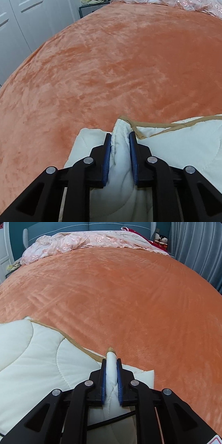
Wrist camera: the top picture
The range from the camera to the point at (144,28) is 32.9 centimetres.
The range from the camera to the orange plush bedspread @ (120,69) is 21.9 centimetres.
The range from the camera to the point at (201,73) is 18.6 centimetres.
